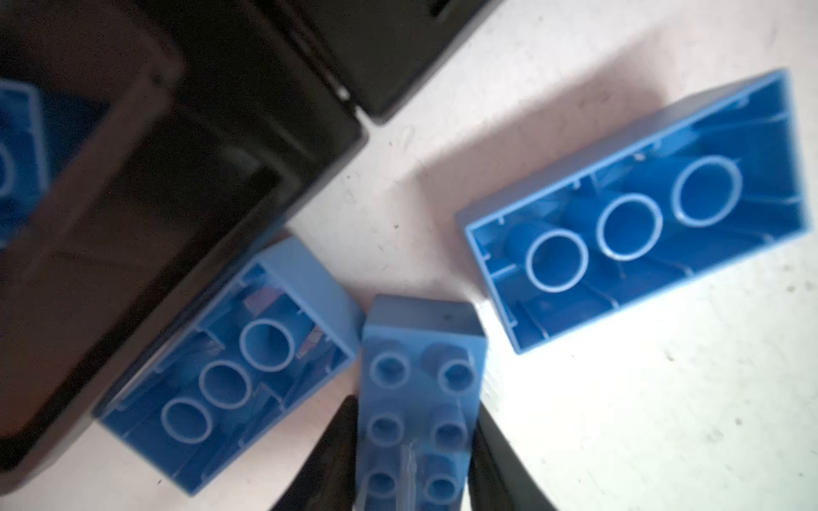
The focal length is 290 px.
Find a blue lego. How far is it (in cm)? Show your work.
Location: (424, 337)
Endpoints: (359, 402), (478, 408)
Span in pixels = sqrt((478 - 359)^2 + (408 - 402)^2) = 119 px
Real span ≈ 3.0 cm
Distance = focal length * real span / span in pixels = 290 * 3.0 / 119 = 7.3 cm
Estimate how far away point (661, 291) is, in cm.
6.2
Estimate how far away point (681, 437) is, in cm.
9.9
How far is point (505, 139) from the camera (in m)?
0.077
